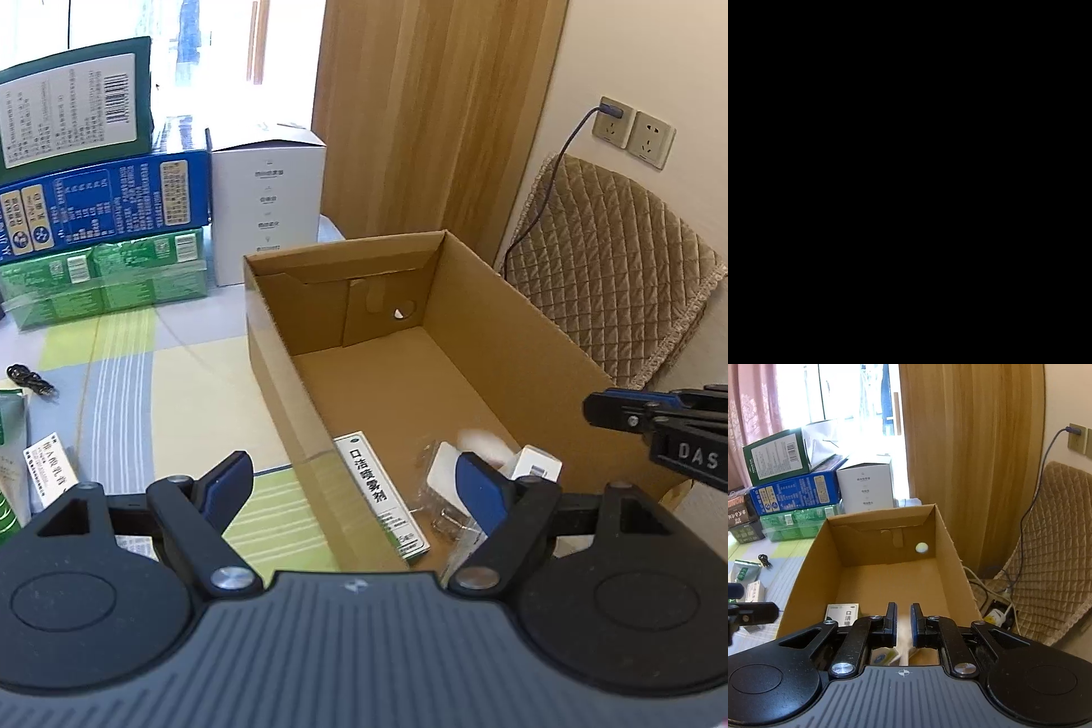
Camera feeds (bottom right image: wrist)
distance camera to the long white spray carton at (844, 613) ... 315 mm
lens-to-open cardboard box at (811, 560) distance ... 299 mm
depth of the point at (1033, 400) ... 495 mm
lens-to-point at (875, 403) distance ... 1643 mm
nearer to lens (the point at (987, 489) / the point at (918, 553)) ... The point at (918, 553)
